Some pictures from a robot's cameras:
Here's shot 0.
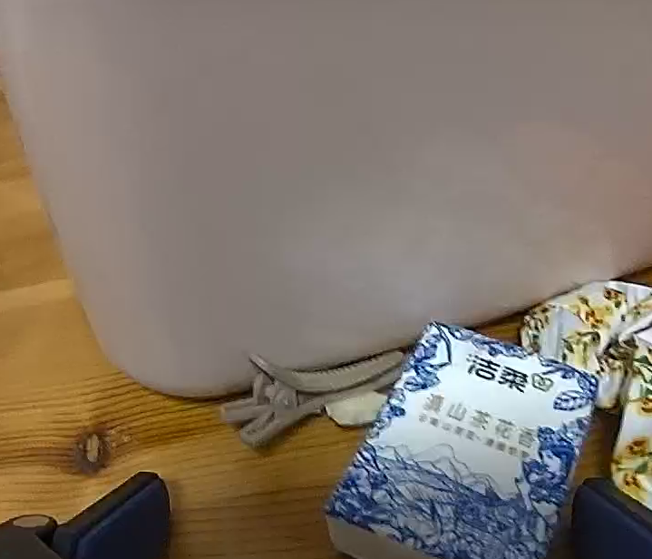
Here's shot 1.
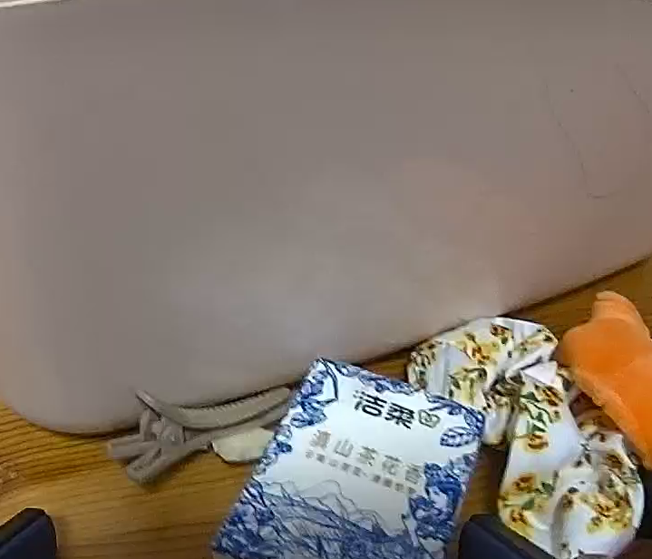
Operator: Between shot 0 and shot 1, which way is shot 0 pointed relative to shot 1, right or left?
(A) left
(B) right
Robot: A
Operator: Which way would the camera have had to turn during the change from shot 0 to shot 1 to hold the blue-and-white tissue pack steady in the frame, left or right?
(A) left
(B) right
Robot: A
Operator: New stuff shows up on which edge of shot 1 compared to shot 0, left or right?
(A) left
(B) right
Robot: B
